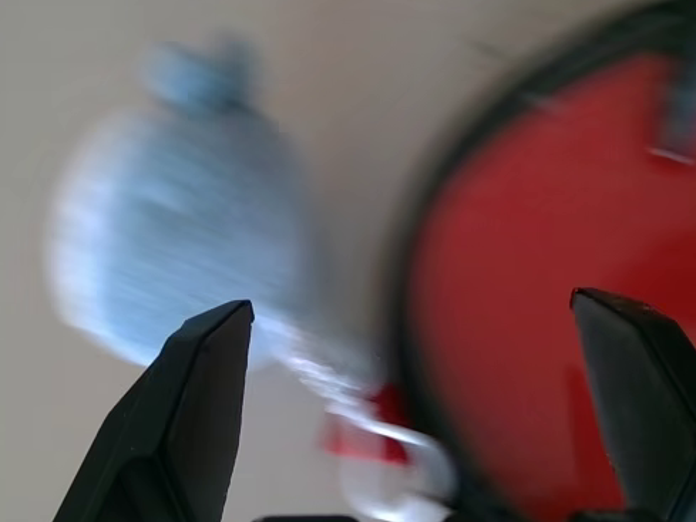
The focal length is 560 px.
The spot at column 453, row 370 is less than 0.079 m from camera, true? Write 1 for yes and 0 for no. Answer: 0
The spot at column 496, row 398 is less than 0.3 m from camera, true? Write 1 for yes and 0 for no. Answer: 1
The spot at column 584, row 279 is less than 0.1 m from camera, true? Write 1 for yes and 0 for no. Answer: 0
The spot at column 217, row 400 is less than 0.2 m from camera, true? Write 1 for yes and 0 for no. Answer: 1
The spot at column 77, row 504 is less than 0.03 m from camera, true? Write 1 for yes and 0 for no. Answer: 0
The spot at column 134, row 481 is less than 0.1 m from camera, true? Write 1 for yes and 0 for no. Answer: 1
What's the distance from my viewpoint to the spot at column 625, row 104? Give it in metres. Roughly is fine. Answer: 0.19 m
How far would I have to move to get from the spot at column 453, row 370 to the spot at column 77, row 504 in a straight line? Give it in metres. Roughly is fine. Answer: 0.13 m
